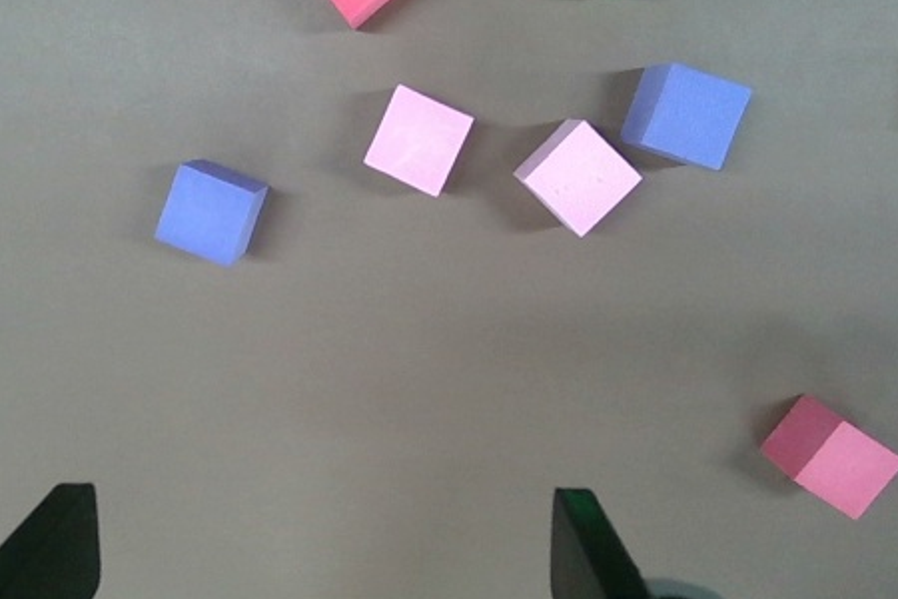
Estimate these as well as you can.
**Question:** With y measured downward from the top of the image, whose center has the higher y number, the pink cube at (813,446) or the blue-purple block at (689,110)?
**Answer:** The pink cube

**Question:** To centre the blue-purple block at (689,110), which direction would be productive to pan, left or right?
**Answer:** Right

